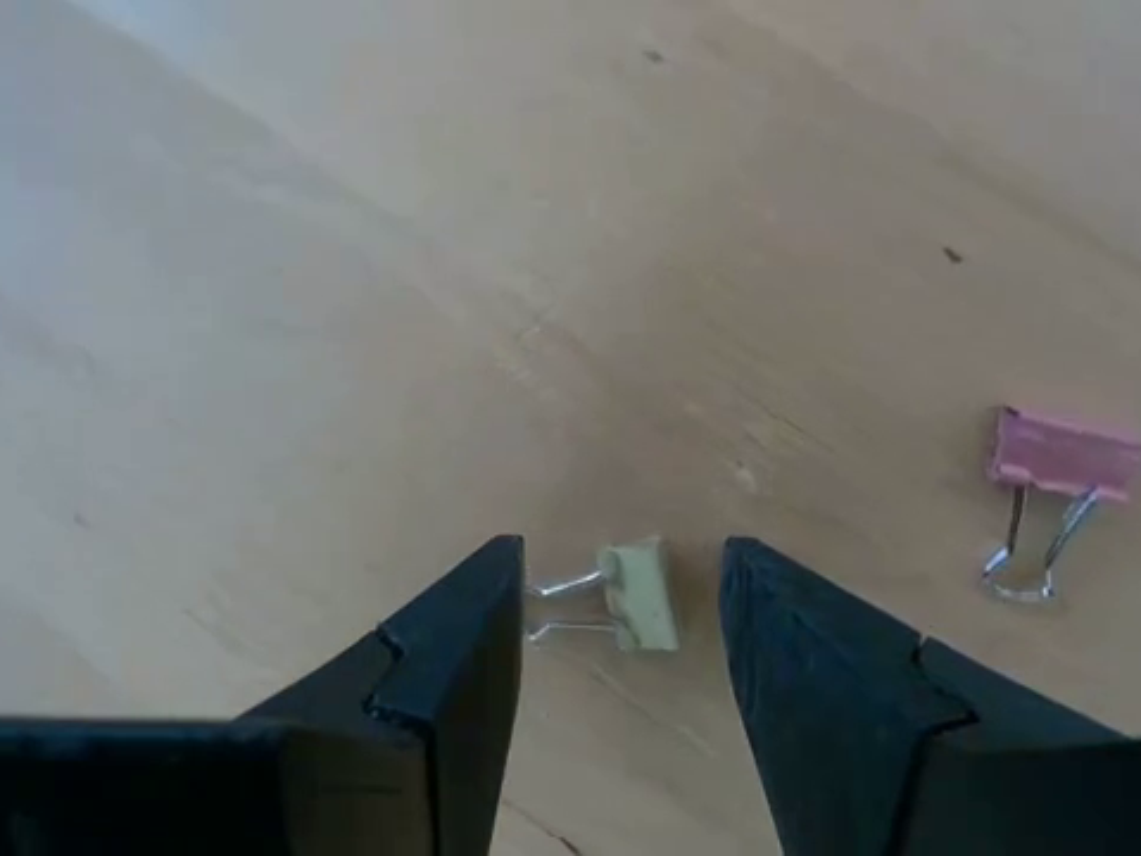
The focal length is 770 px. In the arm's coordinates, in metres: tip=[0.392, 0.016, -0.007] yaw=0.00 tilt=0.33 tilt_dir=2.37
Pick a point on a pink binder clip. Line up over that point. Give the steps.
Pink binder clip: at (1063, 457)
Spot straight below the gripper: (626, 572)
Offset right in the image ≈ 0.055 m
Offset up in the image ≈ 0.018 m
Image right, in the arm's axes = (cos(yaw), sin(yaw)) = (cos(0.00), sin(0.00)) = (1.000, 0.000)
Image up, in the arm's axes = (-sin(yaw), cos(yaw)) = (0.000, 1.000)
Move = offset right × image right + offset up × image up = 0.055 × (1.000, 0.000) + 0.018 × (0.000, 1.000) = (0.055, 0.018) m
Target = tip + move = (0.392, 0.016) + (0.055, 0.018) = (0.447, 0.034) m
Distance to move = √(0.055² + 0.018²) = 0.058 m
Lined up before the move (within 0.02 m)? 0.058 ≥ 0.02, so no
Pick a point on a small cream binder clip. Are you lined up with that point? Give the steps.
Small cream binder clip: at (635, 593)
Spot straight below the gripper: (626, 572)
Offset right in the image ≈ 0.001 m
Offset up in the image ≈ -0.002 m
Image right, in the arm's axes = (cos(yaw), sin(yaw)) = (cos(0.00), sin(0.00)) = (1.000, 0.000)
Image up, in the arm's axes = (-sin(yaw), cos(yaw)) = (0.000, 1.000)
Move = offset right × image right + offset up × image up = 0.001 × (1.000, 0.000) + (-0.002) × (0.000, 1.000) = (0.001, -0.002) m
Target = tip + move = (0.392, 0.016) + (0.001, -0.002) = (0.393, 0.014) m
Distance to move = √(0.001² + (-0.002)²) = 0.002 m
Lined up (within 0.02 m)? 0.002 < 0.02, so yes
